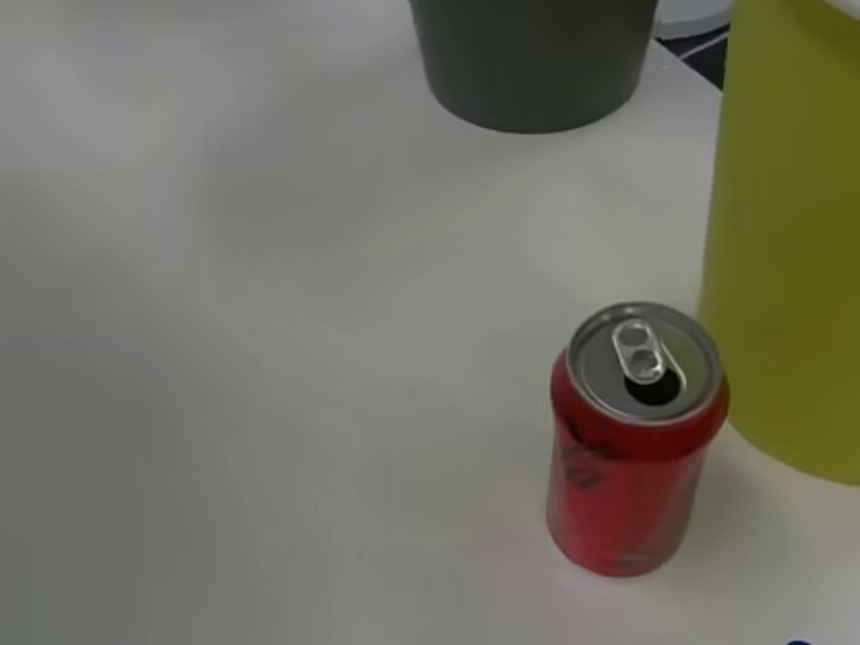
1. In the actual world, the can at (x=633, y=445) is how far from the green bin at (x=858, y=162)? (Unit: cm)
11.3cm
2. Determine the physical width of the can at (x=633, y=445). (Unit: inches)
2.1in
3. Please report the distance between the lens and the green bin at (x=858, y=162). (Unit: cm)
25.2cm
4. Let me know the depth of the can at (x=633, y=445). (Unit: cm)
27.4cm
